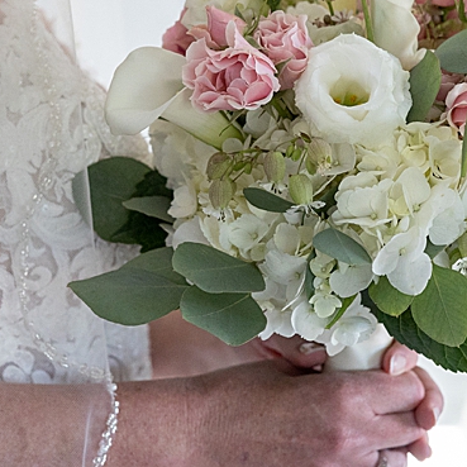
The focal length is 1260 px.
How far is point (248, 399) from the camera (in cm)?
72.1
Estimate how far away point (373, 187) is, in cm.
61.5
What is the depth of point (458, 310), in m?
0.626
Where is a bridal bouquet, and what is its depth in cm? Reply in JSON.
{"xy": [370, 175], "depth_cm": 61.7}
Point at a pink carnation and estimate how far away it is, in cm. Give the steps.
Position in the image: (229, 75)
Endpoints: (182, 70), (279, 81)
Size in pixels = sqrt((279 - 182)^2 + (81 - 70)^2) = 98 px
Physical size ≈ 4.8 cm
Depth = focal length * physical size / size in pixels = 1260 * 4.8 / 98 = 61.7 cm
